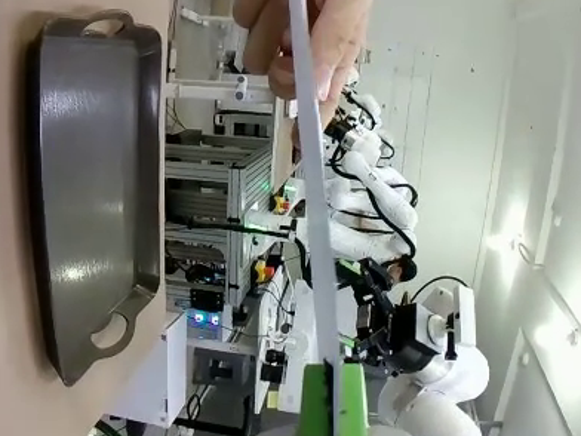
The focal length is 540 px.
From where the picture was taken, point (17, 313) is about 0.48 m away.
The estimated distance from point (480, 25) to point (215, 165) is 3.45 m.
The distance between the lens and point (414, 401) is 0.72 m.
